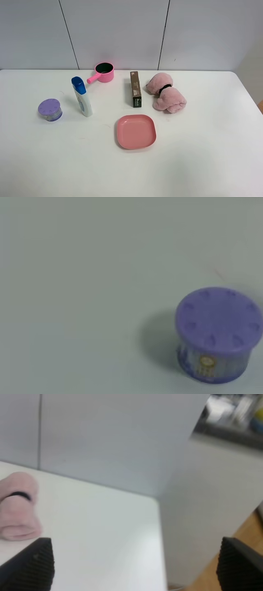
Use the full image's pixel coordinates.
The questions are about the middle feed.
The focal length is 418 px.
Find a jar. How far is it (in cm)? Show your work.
Pixel: (220, 334)
Opposite edges: (219, 287), (219, 383)
Size in pixels = 383 - 287 = 96 px
Actual size ≈ 9.7 cm
Distance from the camera = focal length × actual size / size in pixels = 418 × 9.7 / 96 = 42.2 cm
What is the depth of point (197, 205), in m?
0.63
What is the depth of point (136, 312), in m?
0.49
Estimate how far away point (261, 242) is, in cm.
58.2
